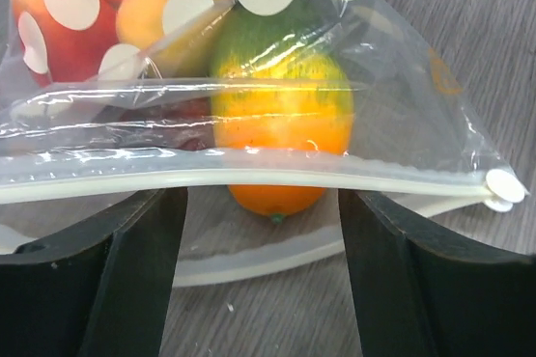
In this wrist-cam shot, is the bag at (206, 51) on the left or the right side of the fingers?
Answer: left
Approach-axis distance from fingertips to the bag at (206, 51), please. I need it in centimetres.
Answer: 4
